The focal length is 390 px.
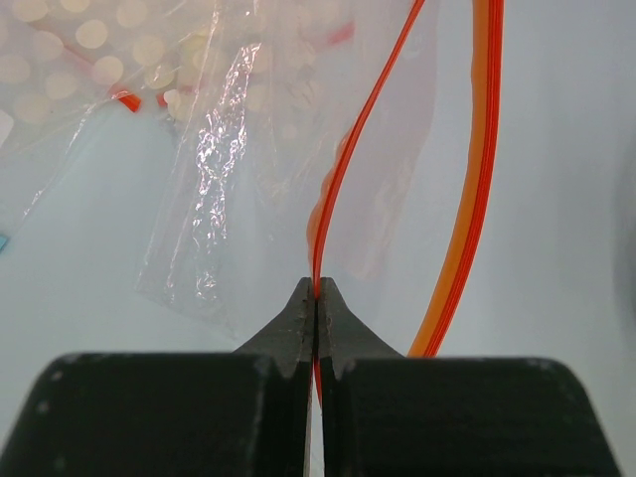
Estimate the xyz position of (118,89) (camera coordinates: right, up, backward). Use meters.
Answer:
(-0.181, 0.130, -0.354)

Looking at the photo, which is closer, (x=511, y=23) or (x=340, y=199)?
(x=340, y=199)

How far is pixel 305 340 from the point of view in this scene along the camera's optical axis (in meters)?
0.088

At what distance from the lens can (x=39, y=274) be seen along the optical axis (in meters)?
0.323

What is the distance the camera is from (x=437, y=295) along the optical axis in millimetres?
326

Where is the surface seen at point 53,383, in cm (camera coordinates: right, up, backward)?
(-2.3, -1.3, -3.3)

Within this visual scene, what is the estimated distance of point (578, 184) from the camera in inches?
13.74

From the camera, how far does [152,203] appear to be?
13.34 inches

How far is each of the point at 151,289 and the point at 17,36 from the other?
10.39 inches

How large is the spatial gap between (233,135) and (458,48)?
236mm

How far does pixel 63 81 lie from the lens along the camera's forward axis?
35.1cm

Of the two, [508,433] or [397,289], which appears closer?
[508,433]

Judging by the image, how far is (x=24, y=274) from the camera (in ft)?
1.059

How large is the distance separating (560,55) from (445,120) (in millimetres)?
144

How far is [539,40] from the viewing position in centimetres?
38.6

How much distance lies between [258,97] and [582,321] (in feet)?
1.123
